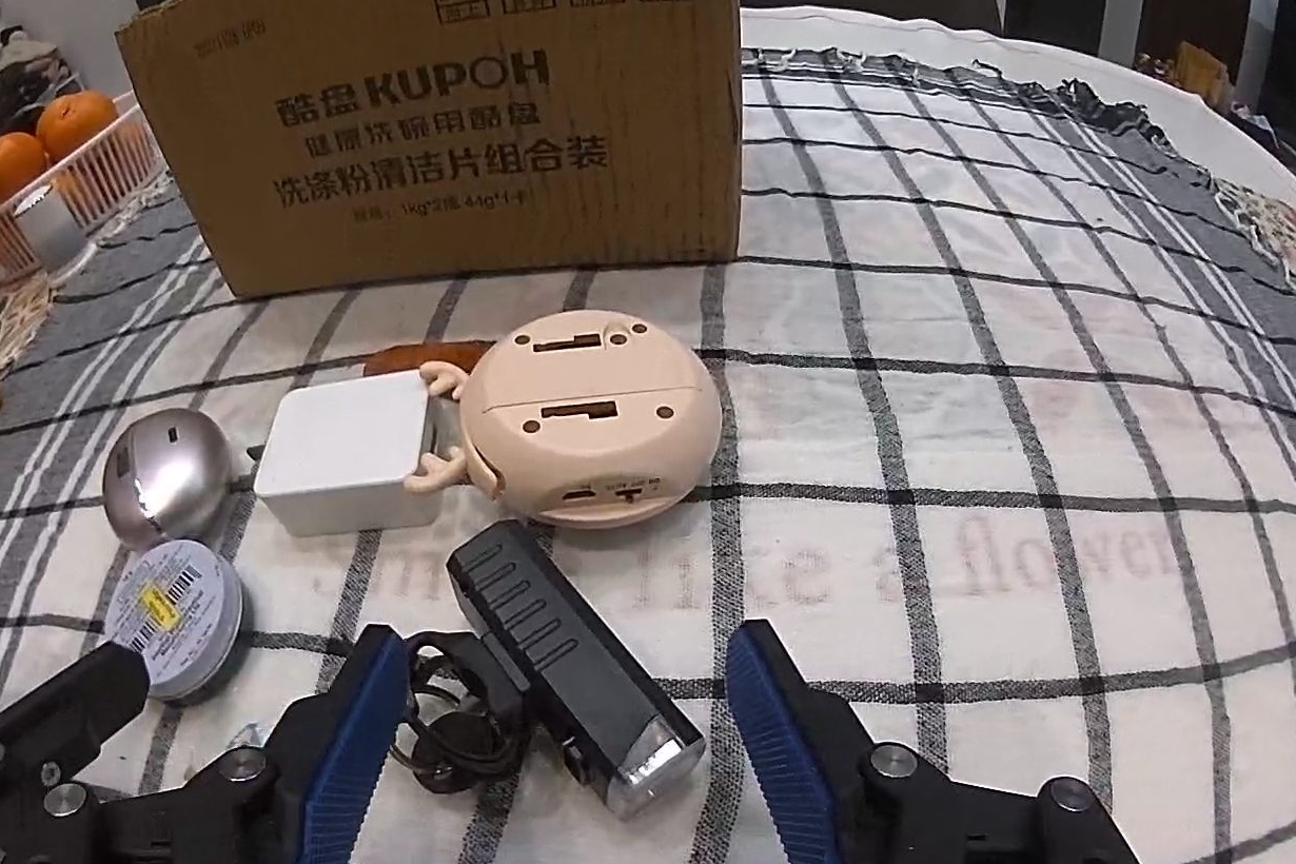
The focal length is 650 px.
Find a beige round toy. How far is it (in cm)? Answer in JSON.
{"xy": [592, 414], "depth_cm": 16.3}
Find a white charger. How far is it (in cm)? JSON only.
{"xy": [346, 443], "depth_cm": 18.2}
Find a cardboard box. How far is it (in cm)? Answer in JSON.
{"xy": [487, 81], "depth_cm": 18.6}
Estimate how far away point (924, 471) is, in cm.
17.3
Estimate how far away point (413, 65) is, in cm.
18.2
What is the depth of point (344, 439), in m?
0.183
